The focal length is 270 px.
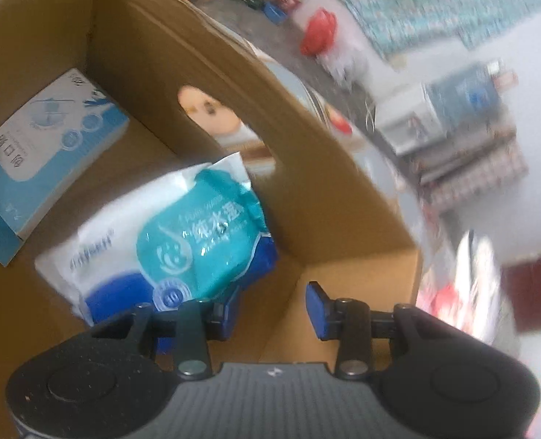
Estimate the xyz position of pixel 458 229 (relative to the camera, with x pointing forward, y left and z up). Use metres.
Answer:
(1.899, -1.592, -0.074)

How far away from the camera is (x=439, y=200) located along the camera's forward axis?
1.61m

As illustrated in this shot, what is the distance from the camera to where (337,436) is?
4.2 cm

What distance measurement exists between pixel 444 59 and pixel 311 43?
75.4cm

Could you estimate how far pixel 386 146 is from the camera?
145.0cm

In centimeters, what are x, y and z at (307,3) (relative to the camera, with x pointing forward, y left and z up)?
(111.2, -19.3, 117.1)

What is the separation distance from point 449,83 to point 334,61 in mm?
645

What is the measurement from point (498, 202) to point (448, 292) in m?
1.87

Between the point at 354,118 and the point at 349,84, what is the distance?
0.23 m

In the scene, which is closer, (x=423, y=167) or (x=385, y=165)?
(x=385, y=165)

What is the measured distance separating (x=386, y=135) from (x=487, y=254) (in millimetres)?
1157

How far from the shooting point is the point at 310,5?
1.12 metres

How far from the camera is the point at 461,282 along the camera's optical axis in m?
0.46

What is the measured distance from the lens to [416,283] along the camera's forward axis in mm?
147

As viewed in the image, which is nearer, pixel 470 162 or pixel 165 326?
pixel 165 326

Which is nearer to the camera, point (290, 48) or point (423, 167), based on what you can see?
point (290, 48)

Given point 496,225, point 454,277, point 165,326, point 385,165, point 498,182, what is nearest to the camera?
point 165,326

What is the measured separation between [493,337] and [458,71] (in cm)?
133.9

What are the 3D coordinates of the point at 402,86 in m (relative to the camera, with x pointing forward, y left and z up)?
(1.337, -0.782, 0.801)

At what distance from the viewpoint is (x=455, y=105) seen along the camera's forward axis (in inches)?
42.66

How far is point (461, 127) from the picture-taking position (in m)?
1.21

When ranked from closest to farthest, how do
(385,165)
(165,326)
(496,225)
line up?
1. (165,326)
2. (385,165)
3. (496,225)

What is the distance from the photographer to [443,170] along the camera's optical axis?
58.70 inches
